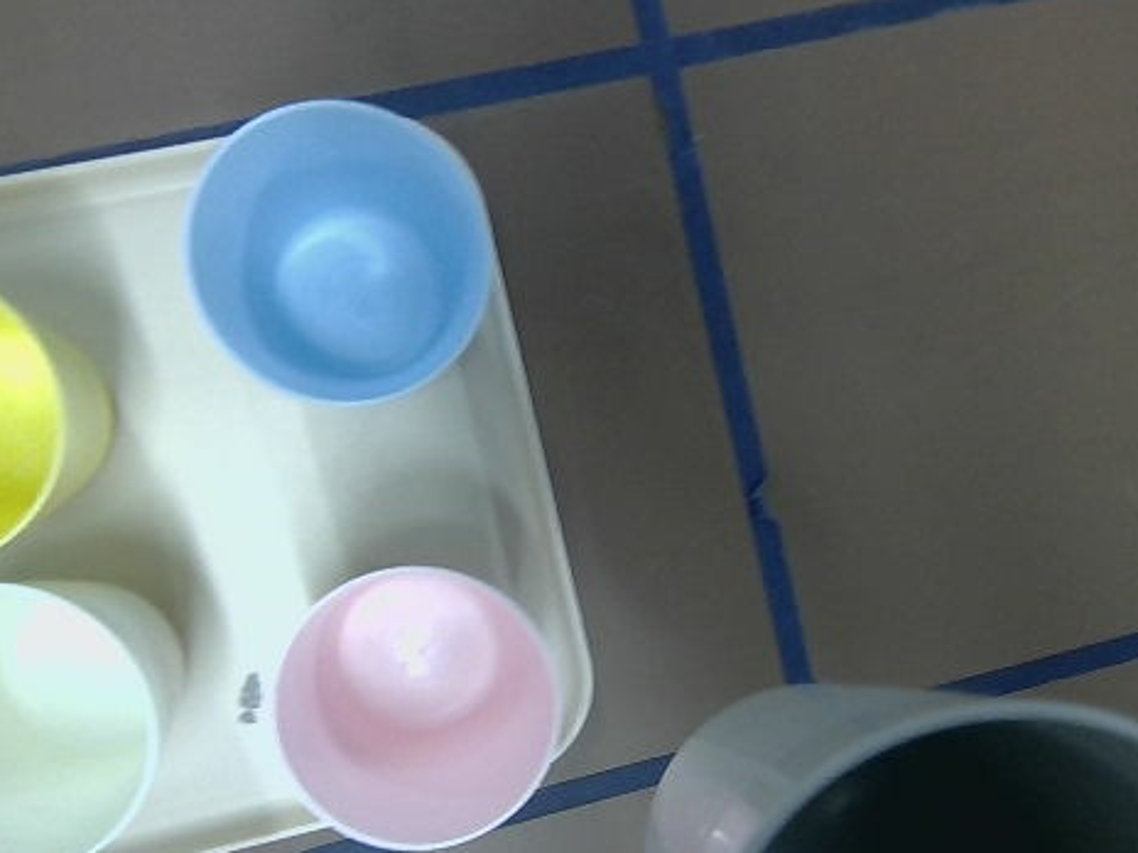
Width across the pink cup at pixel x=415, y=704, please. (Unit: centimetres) 8.1 cm
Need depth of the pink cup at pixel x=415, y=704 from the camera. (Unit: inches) 14.1 in
